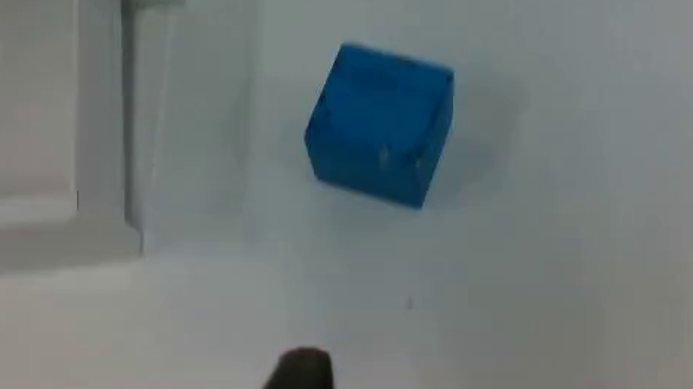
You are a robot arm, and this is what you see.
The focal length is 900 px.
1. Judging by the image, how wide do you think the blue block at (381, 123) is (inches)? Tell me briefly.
2.4 in
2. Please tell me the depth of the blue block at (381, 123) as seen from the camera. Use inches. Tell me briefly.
Around 14.3 in.
